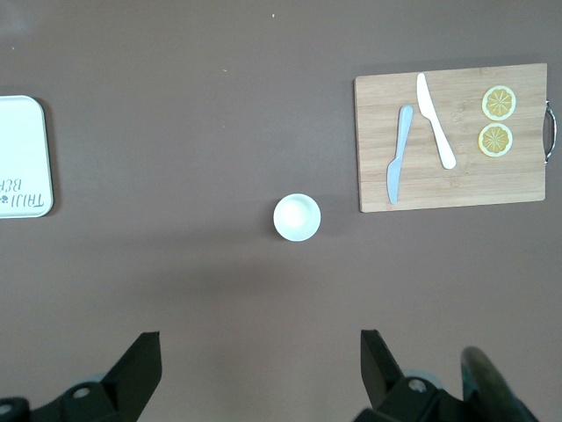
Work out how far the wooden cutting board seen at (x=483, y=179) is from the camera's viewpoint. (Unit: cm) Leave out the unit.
60.8
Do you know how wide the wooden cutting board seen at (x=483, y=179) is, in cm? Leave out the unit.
32.9
